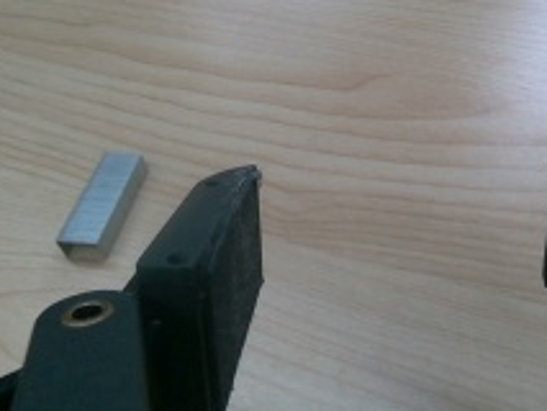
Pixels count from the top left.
the spot at [265, 191] depth value = 18.2 centimeters.
the spot at [14, 332] vs the spot at [227, 232] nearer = The spot at [227, 232].
closer to viewer the spot at [121, 101] vs the spot at [6, 296] = The spot at [6, 296].
the spot at [204, 224] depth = 8.1 centimeters.
distance from camera to the spot at [204, 165] = 19.3 centimeters.
